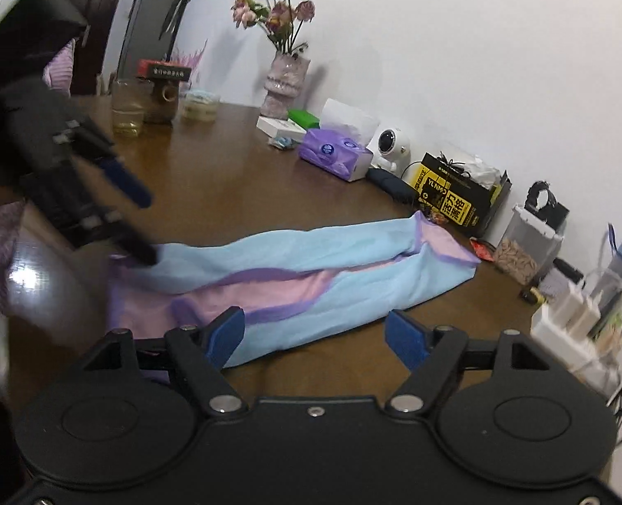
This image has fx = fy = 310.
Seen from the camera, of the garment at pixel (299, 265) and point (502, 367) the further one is the garment at pixel (299, 265).
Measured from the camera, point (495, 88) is 532 mm away.
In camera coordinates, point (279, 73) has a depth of 892 mm.
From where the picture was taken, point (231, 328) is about 119 mm away.
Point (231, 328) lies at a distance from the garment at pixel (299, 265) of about 185 mm.
